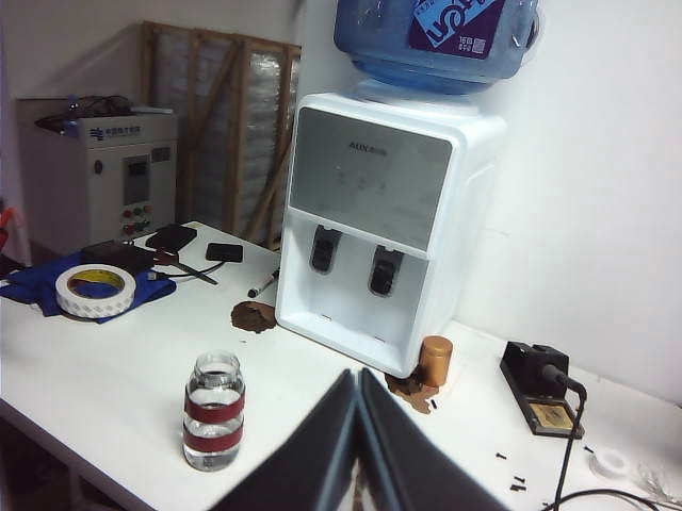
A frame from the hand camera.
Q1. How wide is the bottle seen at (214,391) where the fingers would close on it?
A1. 6.1 cm wide.

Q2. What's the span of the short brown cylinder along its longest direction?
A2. close to 7.8 cm

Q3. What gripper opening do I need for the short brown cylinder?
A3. Somewhere near 4.3 cm.

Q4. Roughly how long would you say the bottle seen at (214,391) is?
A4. About 13.5 cm, I think.

